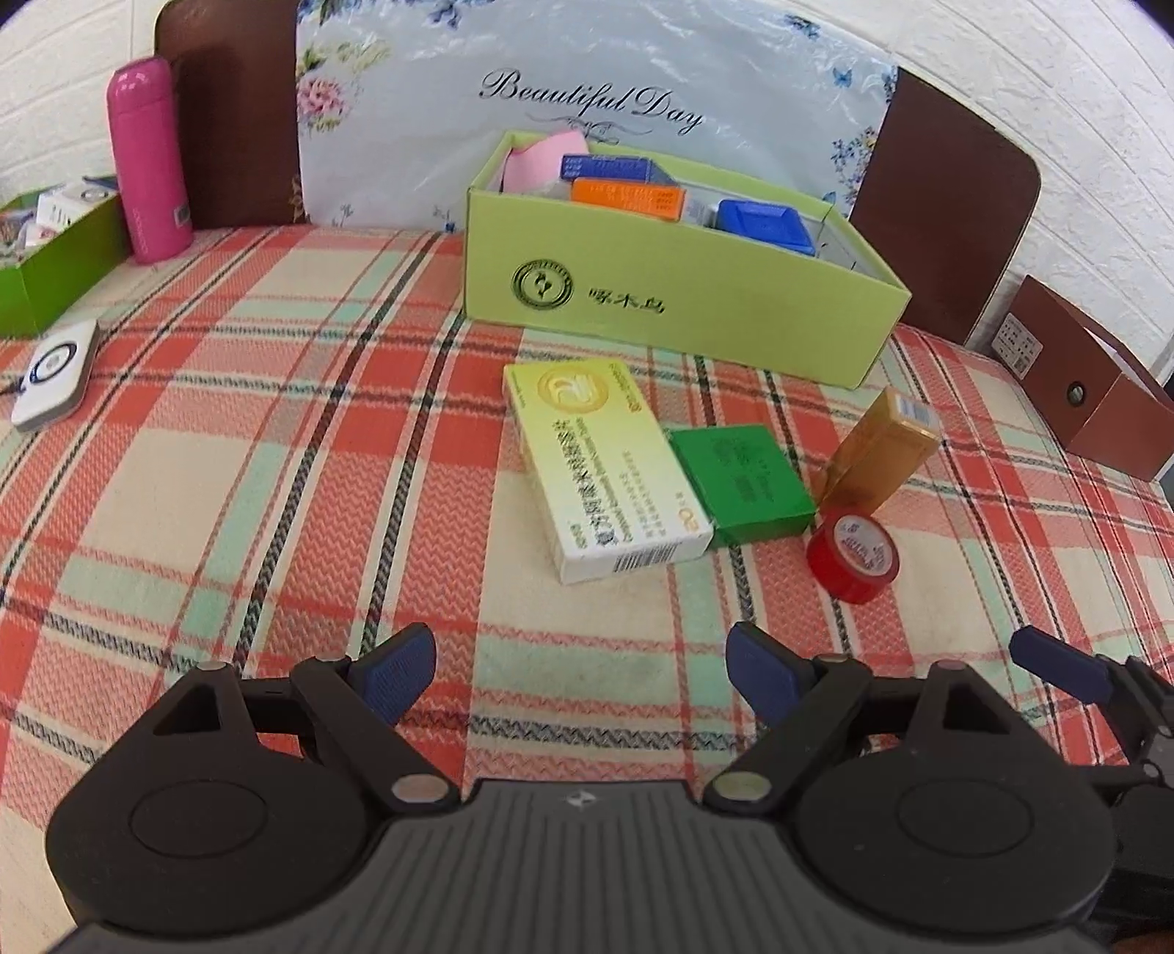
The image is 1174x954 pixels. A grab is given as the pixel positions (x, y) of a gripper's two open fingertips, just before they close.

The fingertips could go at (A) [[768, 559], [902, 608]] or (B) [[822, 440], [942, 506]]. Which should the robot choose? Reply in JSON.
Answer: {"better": "B", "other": "slips"}

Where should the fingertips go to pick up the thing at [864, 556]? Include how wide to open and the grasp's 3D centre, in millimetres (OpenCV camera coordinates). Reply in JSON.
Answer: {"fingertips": [[831, 445], [936, 496]], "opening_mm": 63, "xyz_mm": [144, -12, 226]}

